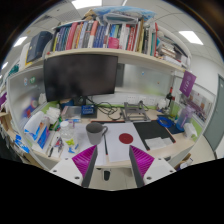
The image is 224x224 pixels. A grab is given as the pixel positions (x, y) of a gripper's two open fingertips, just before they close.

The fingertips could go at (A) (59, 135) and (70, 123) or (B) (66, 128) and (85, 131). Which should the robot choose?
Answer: A

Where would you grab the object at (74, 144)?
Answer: [[59, 126], [76, 131]]

